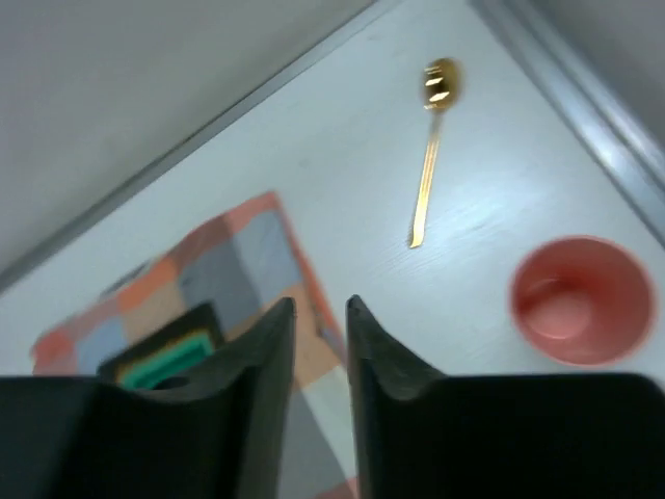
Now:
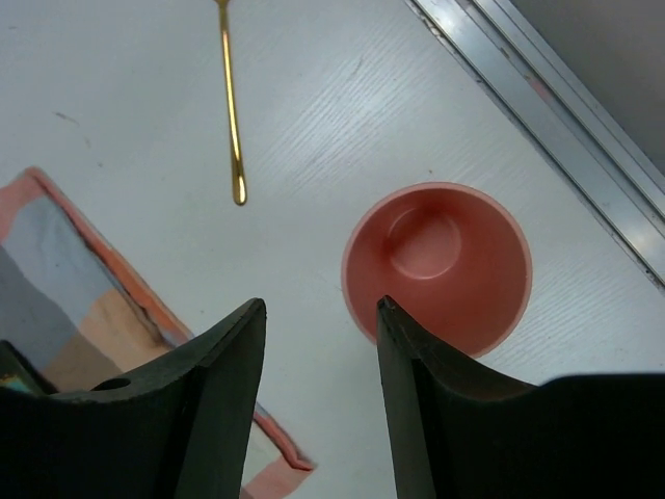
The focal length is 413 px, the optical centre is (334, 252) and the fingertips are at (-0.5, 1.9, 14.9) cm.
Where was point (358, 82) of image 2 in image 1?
[526, 180]
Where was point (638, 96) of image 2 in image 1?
out of view
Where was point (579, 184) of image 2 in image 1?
out of view
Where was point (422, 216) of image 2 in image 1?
[559, 287]
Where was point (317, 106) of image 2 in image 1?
[490, 191]
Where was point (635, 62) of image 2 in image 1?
out of view
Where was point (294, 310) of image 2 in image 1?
[433, 338]
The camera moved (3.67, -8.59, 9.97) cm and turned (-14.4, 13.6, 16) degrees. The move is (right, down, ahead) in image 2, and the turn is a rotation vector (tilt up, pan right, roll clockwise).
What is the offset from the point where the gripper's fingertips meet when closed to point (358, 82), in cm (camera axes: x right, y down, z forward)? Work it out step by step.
In image 1: (526, 180)
Lens distortion: small
Without the rotation = (526, 180) rotated by (14.4, -13.6, -16) degrees = (388, 37)
Shift in y = 37 − 82 = -45 px
Pixels from centre = 37 − 252 = -215 px
Depth = (focal length × move down − pixels from centre × move ahead) / shift = (413 × (-8.59) − (-215) × 9.97) / (-45) = (-3547.67 − (-2143.55)) / (-45) = -1404.12 / (-45) = 31.2 cm
Right of the camera = (x − centre x) × depth / focal length = (358 − 334) × 31.2 / 413 = 1.8 cm
Down from the camera = (y − centre y) × depth / focal length = (82 − 252) × 31.2 / 413 = -12.8 cm
From the fingertips = (right, down, depth) − fingertips = (1.8, -12.8, 31.2) − (-0.5, 1.9, 14.9) = (2.3, -14.7, 16.3) cm
Between the fingers? no
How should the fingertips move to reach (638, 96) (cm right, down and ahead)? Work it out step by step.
In image 1: out of view, so can't triangulate
Depth ≈ 26.3 cm
Right of the camera ≈ 19.7 cm
Down from the camera ≈ -10.1 cm
From the fingertips = (right, down, depth) − fingertips = (19.7, -10.1, 26.3) − (-0.5, 1.9, 14.9) = (20.2, -12.0, 11.4) cm
Between the fingers? no
